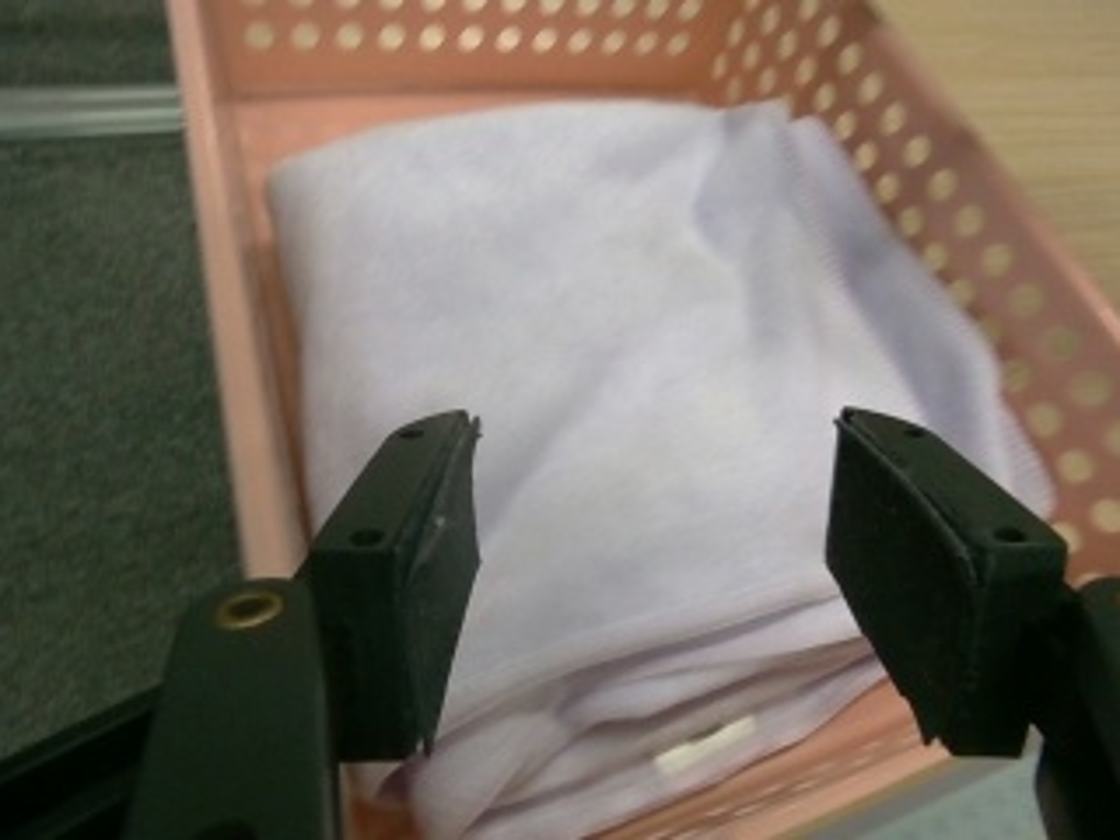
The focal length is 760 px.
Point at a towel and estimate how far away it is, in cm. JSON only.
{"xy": [628, 421], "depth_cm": 18.8}
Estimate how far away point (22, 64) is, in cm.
104.6
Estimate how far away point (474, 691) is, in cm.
14.7
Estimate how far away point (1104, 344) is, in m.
0.198
